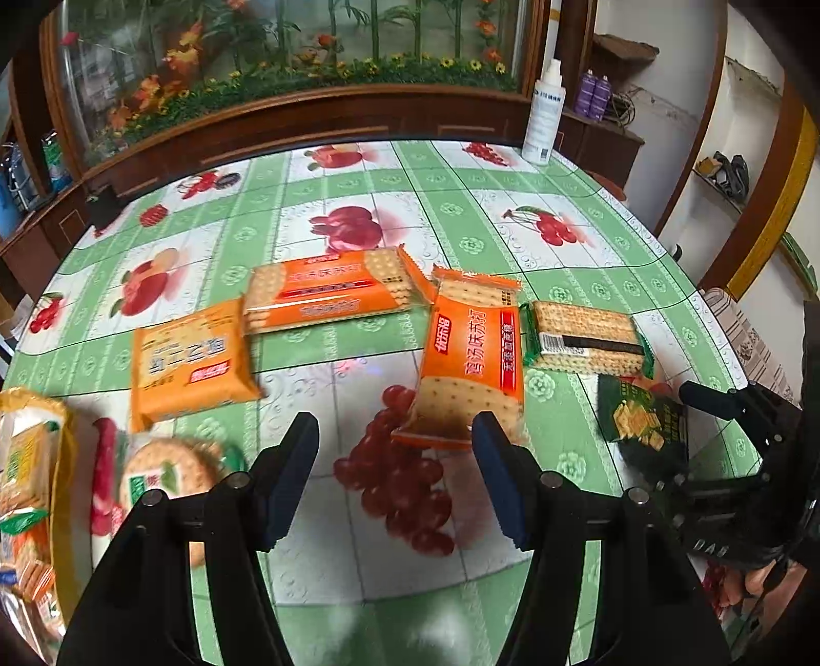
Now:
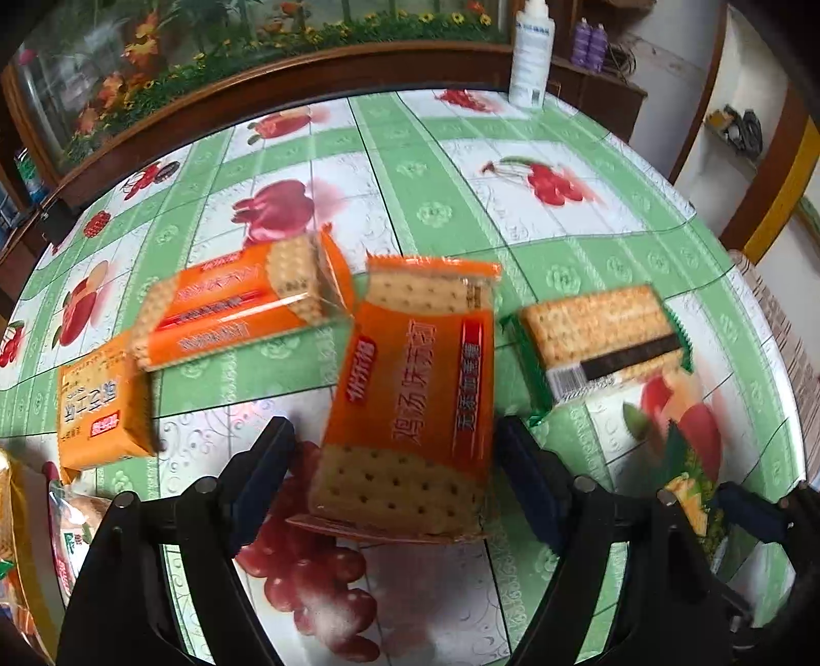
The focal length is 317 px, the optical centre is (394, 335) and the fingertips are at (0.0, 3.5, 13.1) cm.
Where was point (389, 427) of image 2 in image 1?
[463, 366]
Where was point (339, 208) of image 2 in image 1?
[402, 234]
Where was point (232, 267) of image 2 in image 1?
[335, 263]
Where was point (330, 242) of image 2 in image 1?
[406, 256]
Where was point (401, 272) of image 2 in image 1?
[460, 280]
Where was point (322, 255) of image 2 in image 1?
[406, 264]
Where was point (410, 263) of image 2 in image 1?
[465, 275]
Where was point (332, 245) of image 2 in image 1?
[408, 258]
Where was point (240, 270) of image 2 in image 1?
[344, 266]
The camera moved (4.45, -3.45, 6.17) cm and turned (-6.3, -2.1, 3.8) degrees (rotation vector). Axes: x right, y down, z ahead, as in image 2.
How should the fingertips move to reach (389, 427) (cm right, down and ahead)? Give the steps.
Same point in image 1: (463, 366)
Lens distortion: small
Corrected for the turn = (463, 366) rotated by (6.3, 2.1, -3.8) degrees = (476, 326)
Parallax in y = 326 − 427 = -101 px
Pixels from centre = 326 − 335 = -9 px
Depth = (focal length × move down − pixels from centre × move ahead) ÷ parallax = (317 × (-3.45) − (-9) × 6.17) ÷ (-101) = (-1093.65 − (-55.53)) ÷ (-101) = -1038.12 ÷ (-101) = 10.3 cm
Right of the camera = (x − centre x) × depth ÷ focal length = (389 − 394) × 10.3 ÷ 317 = -0.2 cm
Down from the camera = (y − centre y) × depth ÷ focal length = (427 − 335) × 10.3 ÷ 317 = 3.0 cm
Offset = (right, down, depth) − fingertips = (-0.2, 3.0, 10.3) − (0.0, 3.5, 13.1) = (-0.2, -0.5, -2.8) cm
Is that point where the fingertips would close? maybe
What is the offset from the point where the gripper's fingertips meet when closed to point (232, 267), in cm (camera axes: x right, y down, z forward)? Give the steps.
Same point in image 1: (335, 263)
Lens distortion: too large to triangulate
Depth by eye ≈ 13.8 cm
Right of the camera ≈ -7.9 cm
Down from the camera ≈ -3.3 cm
Offset = (right, down, depth) − fingertips = (-7.9, -3.3, 13.8) − (0.0, 3.5, 13.1) = (-7.9, -6.8, 0.7) cm
Is that point where the fingertips would close? no
